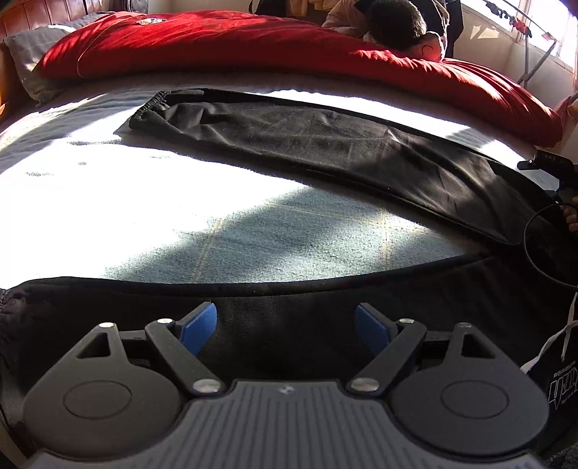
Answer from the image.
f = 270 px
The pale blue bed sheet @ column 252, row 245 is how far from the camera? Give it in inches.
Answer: Depth: 9 inches.
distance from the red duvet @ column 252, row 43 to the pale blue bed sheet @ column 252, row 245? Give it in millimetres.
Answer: Roughly 531 millimetres in a straight line.
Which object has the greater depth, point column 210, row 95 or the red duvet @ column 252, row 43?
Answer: The more distant is the red duvet @ column 252, row 43.
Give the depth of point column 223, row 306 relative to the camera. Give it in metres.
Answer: Close to 0.19 metres.
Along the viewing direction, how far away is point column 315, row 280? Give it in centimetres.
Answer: The camera is 21 centimetres from point column 315, row 280.
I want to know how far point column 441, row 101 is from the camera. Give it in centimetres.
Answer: Its depth is about 55 centimetres.
